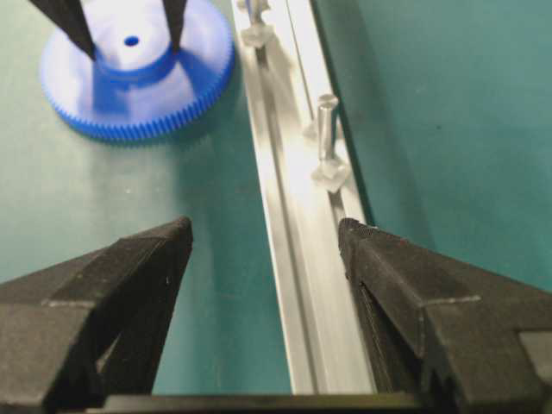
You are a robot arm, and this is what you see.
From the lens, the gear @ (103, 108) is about 41 centimetres away.
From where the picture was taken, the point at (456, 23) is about 44 centimetres away.
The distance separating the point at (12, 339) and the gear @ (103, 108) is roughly 36 centimetres.
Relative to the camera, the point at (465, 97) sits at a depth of 41 centimetres.
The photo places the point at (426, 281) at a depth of 11 centimetres.
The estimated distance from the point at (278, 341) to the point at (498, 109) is 23 centimetres.
